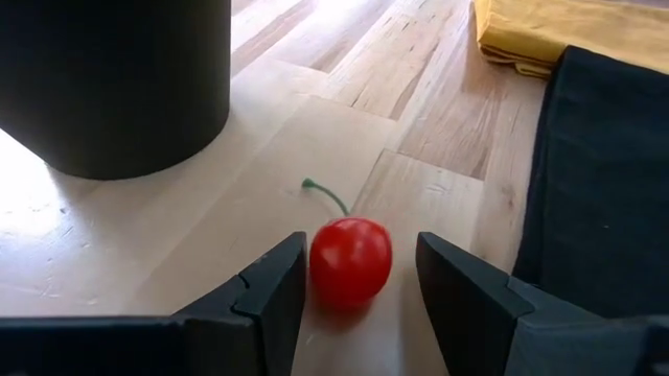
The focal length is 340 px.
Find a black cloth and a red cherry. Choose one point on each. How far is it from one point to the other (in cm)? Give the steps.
Black cloth: pixel (605, 179), depth ≈ 13.1 cm
Red cherry: pixel (350, 260), depth ≈ 9.2 cm
Offset across the image ≈ 10.4 cm
Depth offset = 13.1 − 9.2 = 3.9 cm
Distance = √(offset across the image² + depth offset²) = √(10.4² + 3.9²) = 11.1 cm
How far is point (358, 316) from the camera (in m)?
0.099
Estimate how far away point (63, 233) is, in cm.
11.3
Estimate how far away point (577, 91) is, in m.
0.165
